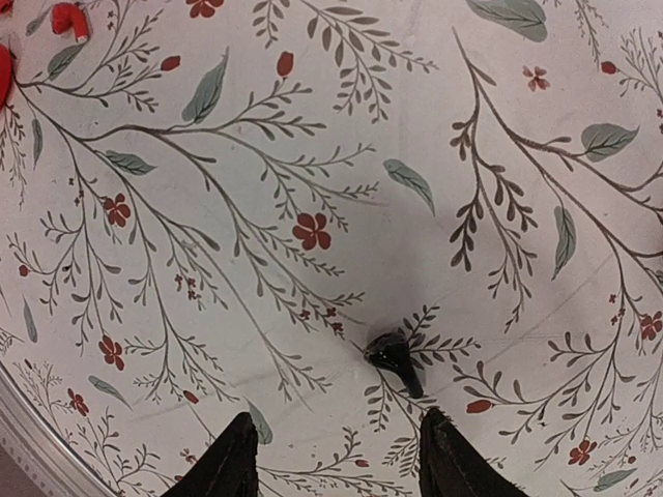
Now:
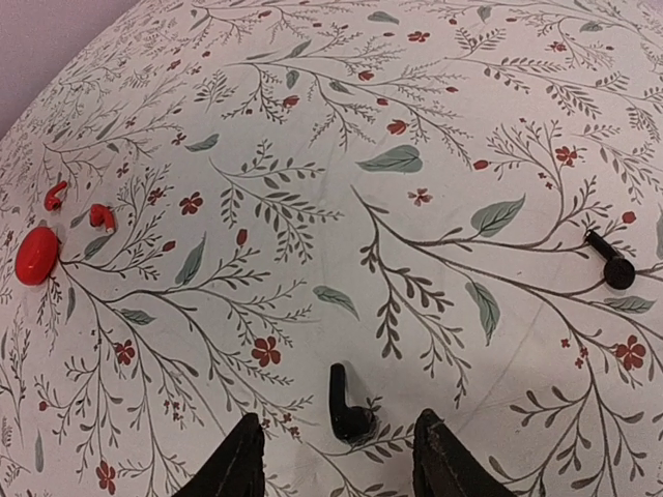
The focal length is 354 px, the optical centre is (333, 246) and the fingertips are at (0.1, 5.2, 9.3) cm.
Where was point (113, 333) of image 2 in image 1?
[98, 184]
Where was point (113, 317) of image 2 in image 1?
[96, 161]
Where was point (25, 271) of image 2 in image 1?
out of view
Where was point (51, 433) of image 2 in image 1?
[39, 302]
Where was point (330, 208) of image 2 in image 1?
[421, 53]
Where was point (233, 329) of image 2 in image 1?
[268, 196]
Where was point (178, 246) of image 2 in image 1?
[185, 65]
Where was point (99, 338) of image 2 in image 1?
[81, 189]
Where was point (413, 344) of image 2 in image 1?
[486, 258]
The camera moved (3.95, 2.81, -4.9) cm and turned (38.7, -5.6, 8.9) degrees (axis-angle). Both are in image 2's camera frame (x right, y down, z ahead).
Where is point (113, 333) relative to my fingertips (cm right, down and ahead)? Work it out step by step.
In image 1: (98, 184)
Lens distortion: too large to triangulate
Depth ≈ 17.5 cm
Right of the camera ≈ -12.8 cm
Down from the camera ≈ 5.1 cm
Offset = (right, down, depth) - fingertips = (-12.8, 5.1, 17.5) - (0.1, 5.2, 9.3) = (-12.9, -0.1, 8.2) cm
Would closing now pinch that exact spot? no
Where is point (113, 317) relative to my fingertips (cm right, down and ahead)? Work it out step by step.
In image 1: (96, 161)
Lens distortion: too large to triangulate
Depth ≈ 17.9 cm
Right of the camera ≈ -13.0 cm
Down from the camera ≈ 4.2 cm
Offset = (right, down, depth) - fingertips = (-13.0, 4.2, 17.9) - (0.1, 5.2, 9.3) = (-13.1, -1.0, 8.6) cm
Would closing now pinch that exact spot? no
